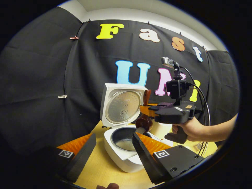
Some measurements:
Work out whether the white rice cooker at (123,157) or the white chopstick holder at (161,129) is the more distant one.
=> The white chopstick holder.
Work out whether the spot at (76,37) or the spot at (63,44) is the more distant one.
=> The spot at (76,37).
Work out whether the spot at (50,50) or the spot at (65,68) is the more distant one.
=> The spot at (65,68).
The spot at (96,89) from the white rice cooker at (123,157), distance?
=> 680 mm.
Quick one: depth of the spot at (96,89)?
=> 755 mm.
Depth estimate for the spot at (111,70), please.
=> 742 mm.
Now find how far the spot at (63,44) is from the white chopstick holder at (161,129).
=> 1188 mm.
